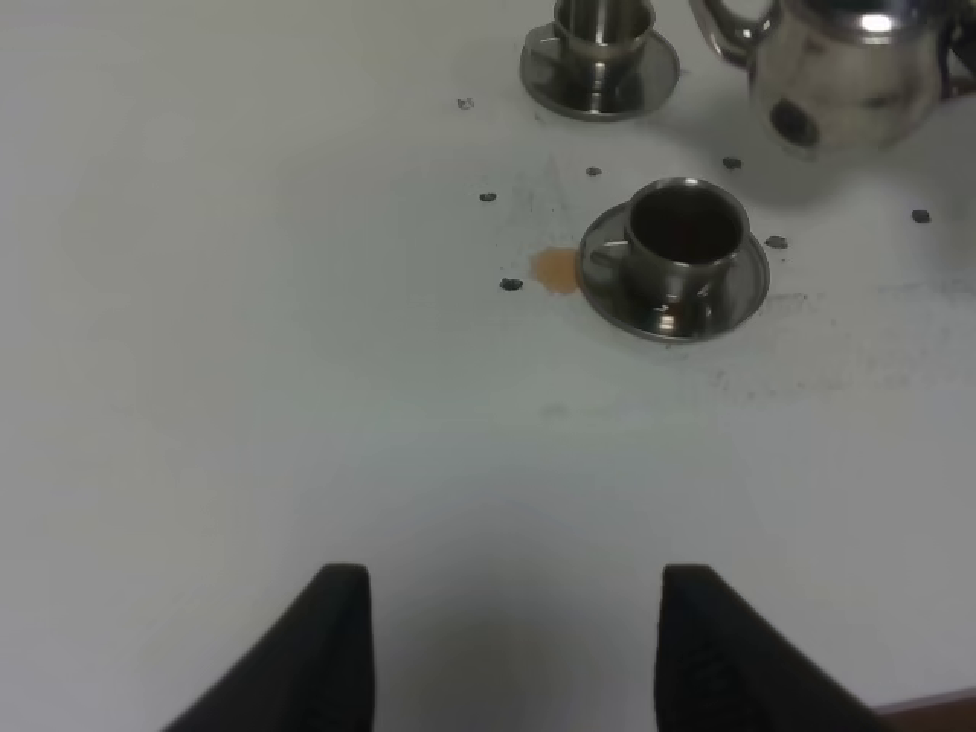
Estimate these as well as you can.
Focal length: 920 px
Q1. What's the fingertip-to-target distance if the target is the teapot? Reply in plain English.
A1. Measured from the fingertips, the teapot is 316 mm away.

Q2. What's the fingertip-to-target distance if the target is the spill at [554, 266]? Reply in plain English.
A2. Measured from the fingertips, the spill at [554, 266] is 350 mm away.

